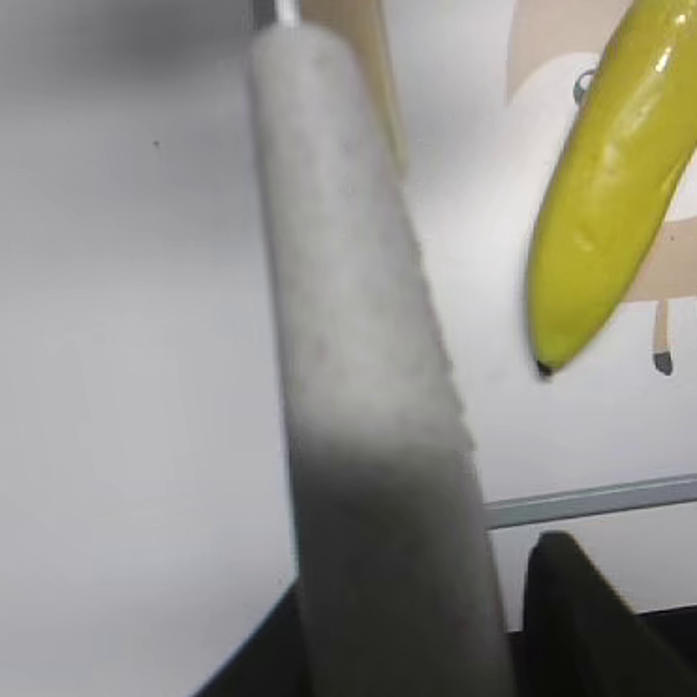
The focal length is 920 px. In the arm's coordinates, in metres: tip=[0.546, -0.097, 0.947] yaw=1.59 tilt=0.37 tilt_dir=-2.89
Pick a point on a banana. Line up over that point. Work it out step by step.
Banana: at (675, 51)
Where the gripper would land: (447, 610)
Offset right in the image ~ 0.051 m
Offset up in the image ~ 0.112 m
Image right, in the arm's axes = (cos(yaw), sin(yaw)) = (cos(1.59), sin(1.59)) = (-0.019, 1.000)
Image up, in the arm's axes = (-sin(yaw), cos(yaw)) = (-1.000, -0.019)
Move = offset right * image right + offset up * image up = 0.051 * (-0.019, 1.000) + 0.112 * (-1.000, -0.019) = (-0.113, 0.049) m
New position = tip + move = (0.546, -0.097) + (-0.113, 0.049) = (0.433, -0.048) m
Distance to move = sqrt((-0.113)**2 + 0.049**2) = 0.123 m
Already lined up (within 0.02 m)? 0.123 >= 0.02, so no
